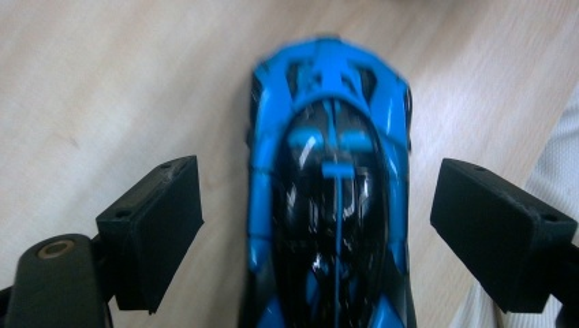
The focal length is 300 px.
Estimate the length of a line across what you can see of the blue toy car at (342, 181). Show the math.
Physical size ~ 6.1 cm
Edges: (250, 181), (407, 181)
Size in the image = 407 - 250 = 157 px
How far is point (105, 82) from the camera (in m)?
0.137
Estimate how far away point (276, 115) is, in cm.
11.7
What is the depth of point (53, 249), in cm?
6.3
